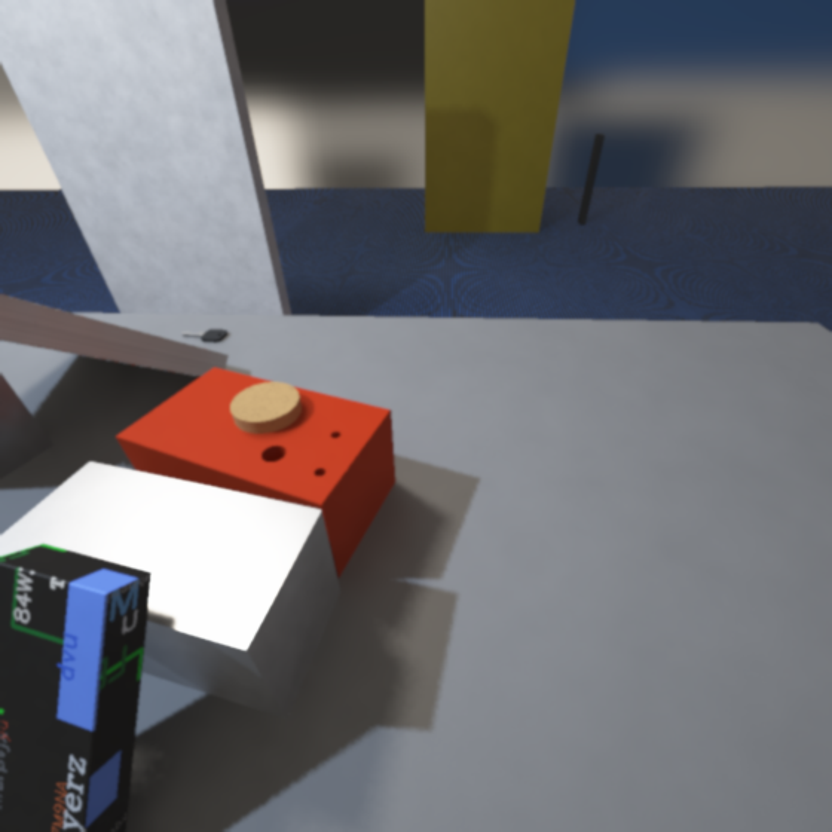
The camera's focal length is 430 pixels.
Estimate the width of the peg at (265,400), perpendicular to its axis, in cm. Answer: 3.8 centimetres
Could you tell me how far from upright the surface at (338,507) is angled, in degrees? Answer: 0°
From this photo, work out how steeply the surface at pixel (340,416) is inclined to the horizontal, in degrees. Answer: 0°
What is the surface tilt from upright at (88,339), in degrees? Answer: 0°
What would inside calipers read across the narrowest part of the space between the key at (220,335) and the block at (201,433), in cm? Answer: 16.2 centimetres
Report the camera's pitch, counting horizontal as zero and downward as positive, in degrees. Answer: 39°
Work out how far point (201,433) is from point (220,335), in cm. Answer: 25.2 centimetres
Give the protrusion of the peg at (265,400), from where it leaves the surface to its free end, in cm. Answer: 0.8 centimetres
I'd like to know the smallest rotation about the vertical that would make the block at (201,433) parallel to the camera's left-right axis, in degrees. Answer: 22°
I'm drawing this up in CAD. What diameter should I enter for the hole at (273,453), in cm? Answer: 1.3 centimetres
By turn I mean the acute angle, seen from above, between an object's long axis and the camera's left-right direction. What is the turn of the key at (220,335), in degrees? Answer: 9°
